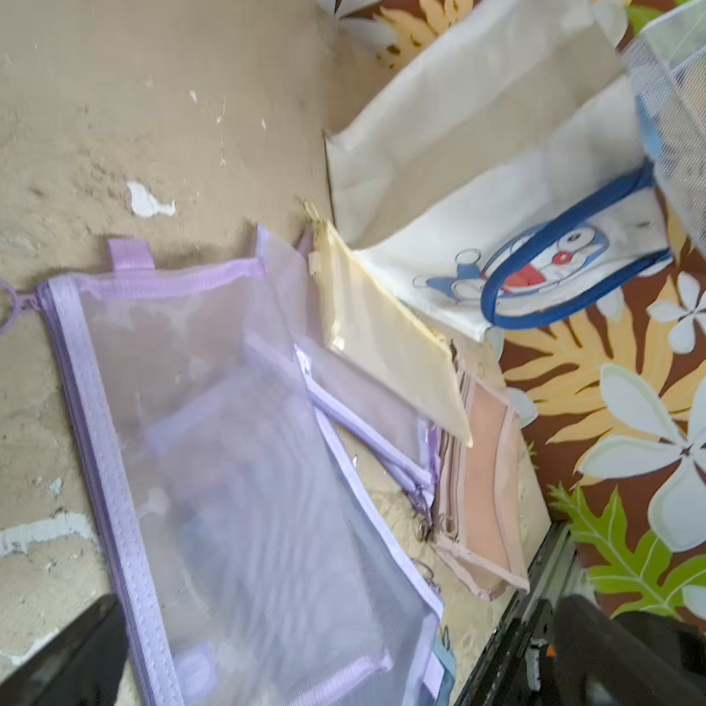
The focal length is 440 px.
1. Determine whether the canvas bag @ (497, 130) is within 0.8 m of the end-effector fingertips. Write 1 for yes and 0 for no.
1
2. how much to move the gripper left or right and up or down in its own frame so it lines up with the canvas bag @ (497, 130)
0.121 m to the right, then 0.094 m up
